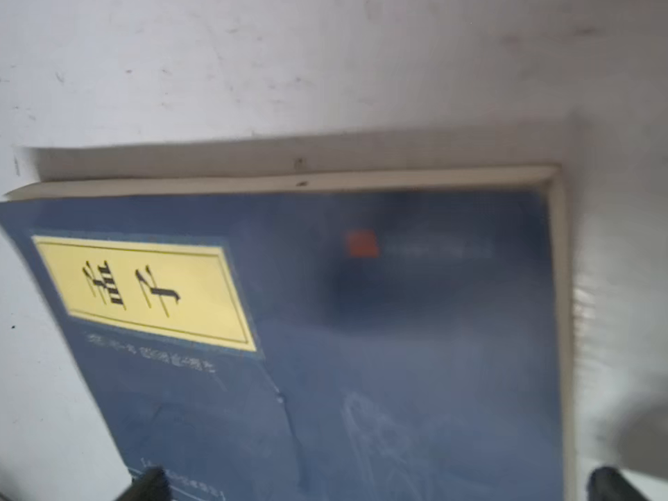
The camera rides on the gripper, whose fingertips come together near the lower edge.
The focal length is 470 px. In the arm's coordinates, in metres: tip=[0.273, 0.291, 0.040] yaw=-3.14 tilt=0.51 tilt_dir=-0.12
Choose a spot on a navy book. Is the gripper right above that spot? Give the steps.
Navy book: pixel (317, 332)
Spot straight below the gripper: (421, 429)
Offset right in the picture ≈ -0.027 m
Offset up in the picture ≈ 0.017 m
Picture right, in the arm's axes = (cos(yaw), sin(yaw)) = (cos(-3.14), sin(-3.14)) = (-1.000, -0.002)
Picture up, in the arm's axes = (-sin(yaw), cos(yaw)) = (0.002, -1.000)
Move = offset right · picture right + offset up · picture up = -0.027 · (-1.000, -0.002) + 0.017 · (0.002, -1.000) = (0.027, -0.017) m
New position = tip + move = (0.273, 0.291) + (0.027, -0.017) = (0.300, 0.274) m
Length of the move = √(0.027² + (-0.017)²) = 0.032 m
Lined up (within 0.02 m)? 0.032 ≥ 0.02, so no
